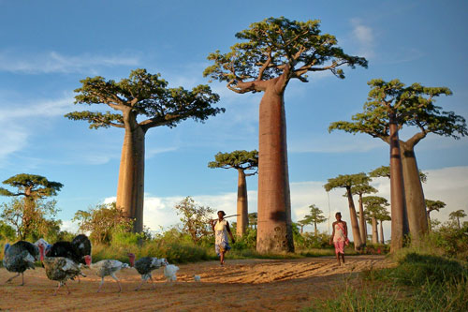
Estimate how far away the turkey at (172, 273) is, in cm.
671.5
